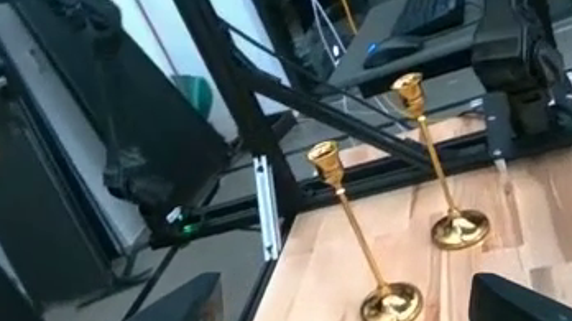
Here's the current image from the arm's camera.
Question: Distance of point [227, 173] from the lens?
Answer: 3.73 m.

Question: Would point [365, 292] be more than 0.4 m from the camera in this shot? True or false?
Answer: True.

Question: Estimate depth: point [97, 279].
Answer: 2.90 m.

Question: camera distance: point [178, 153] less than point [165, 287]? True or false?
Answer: False.

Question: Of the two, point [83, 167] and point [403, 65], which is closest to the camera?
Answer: Point [403, 65].

